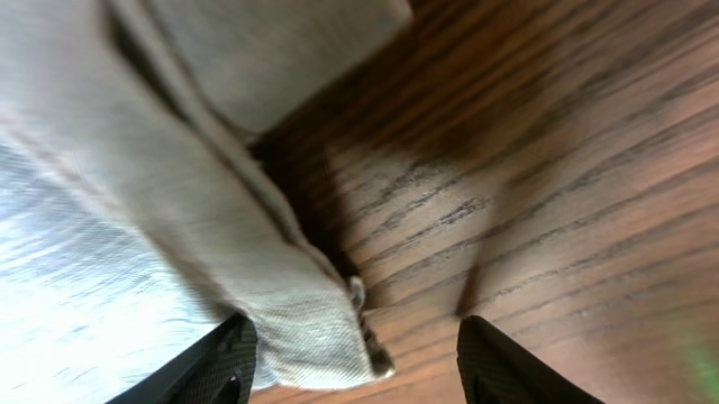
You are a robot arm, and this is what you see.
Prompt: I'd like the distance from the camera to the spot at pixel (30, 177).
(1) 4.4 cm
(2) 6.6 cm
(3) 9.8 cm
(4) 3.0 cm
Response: 2

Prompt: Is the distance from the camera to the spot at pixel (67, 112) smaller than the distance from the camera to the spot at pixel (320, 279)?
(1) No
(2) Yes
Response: 2

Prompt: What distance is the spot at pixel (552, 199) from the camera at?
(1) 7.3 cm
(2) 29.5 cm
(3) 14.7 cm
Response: 1

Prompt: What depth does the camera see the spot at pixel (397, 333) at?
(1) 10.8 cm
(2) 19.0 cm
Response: 1

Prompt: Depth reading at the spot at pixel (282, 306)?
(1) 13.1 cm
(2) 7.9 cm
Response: 2

